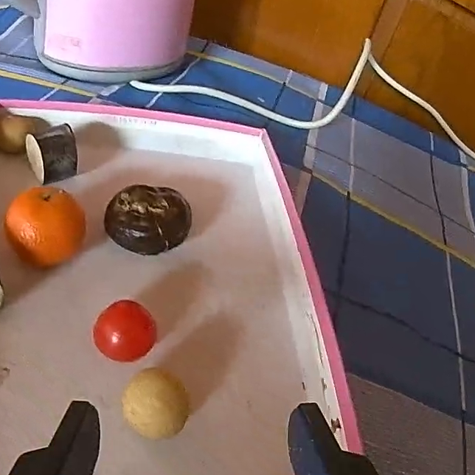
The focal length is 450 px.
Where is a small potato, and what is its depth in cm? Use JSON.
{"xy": [156, 405], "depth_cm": 15.9}
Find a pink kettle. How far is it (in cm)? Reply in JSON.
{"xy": [111, 2], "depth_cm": 30.1}
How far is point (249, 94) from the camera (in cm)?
39.2
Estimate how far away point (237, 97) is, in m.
0.364
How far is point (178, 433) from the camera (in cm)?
16.5
